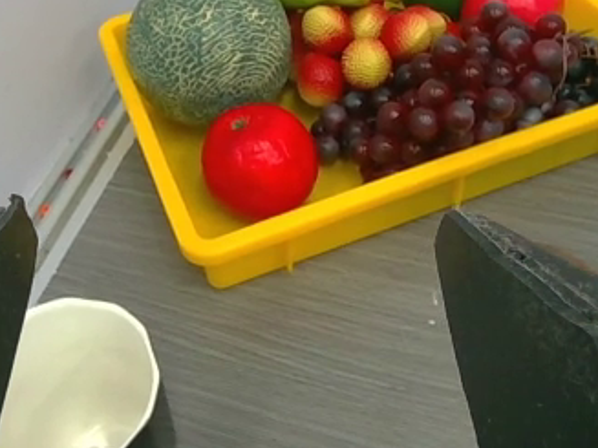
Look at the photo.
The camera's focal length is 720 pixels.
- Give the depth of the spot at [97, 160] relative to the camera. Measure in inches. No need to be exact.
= 22
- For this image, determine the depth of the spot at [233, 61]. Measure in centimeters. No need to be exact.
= 46
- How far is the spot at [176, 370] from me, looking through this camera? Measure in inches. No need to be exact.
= 17
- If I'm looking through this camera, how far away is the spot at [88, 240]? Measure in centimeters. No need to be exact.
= 49
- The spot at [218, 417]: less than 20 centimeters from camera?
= No.
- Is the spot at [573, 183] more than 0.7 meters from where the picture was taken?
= No.
